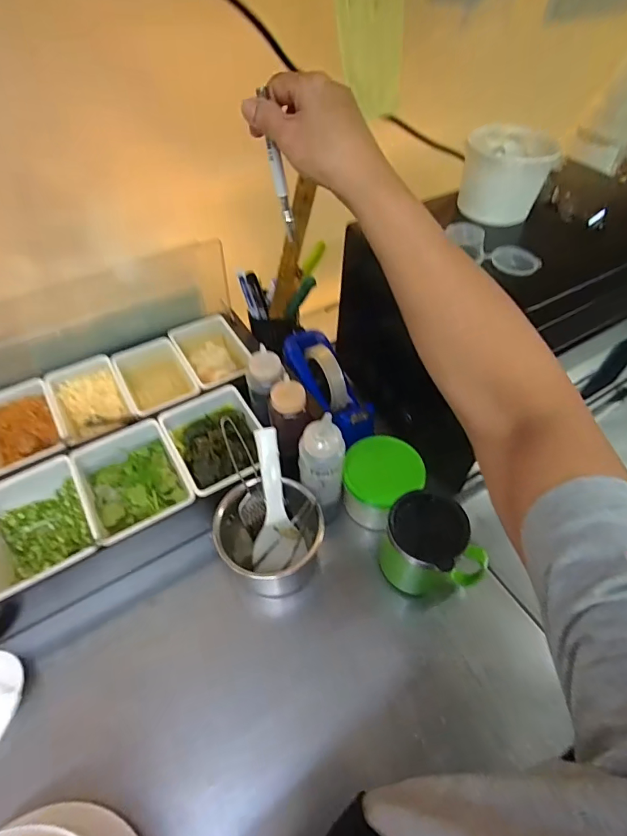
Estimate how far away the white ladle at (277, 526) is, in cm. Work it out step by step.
Edge pixels: (274, 428), (272, 573)
Physical size ≈ 16.8 cm
Apparent size = sqrt((274 - 272)^2 + (573 - 428)^2) = 145 px
Focal length ≈ 440 px
Depth = focal length * physical size / apparent size = 440 * 16.8 / 145 = 51.0 cm
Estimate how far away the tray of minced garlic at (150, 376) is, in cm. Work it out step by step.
Edge pixels: (124, 390), (187, 362)
Physical size ≈ 10.1 cm
Apparent size = sqrt((187 - 124)^2 + (390 - 362)^2) = 69 px
Depth = focal length * physical size / apparent size = 440 * 10.1 / 69 = 64.4 cm
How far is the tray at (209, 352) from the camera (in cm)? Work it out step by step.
Edge pixels: (194, 321), (232, 380)
Physical size ≈ 10.9 cm
Apparent size = sqrt((232 - 194)^2 + (380 - 321)^2) = 70 px
Depth = focal length * physical size / apparent size = 440 * 10.9 / 70 = 68.5 cm
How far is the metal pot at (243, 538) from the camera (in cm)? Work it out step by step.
Edge pixels: (284, 478), (283, 597)
Physical size ≈ 13.6 cm
Apparent size = sqrt((284 - 283)^2 + (597 - 478)^2) = 119 px
Depth = focal length * physical size / apparent size = 440 * 13.6 / 119 = 50.3 cm
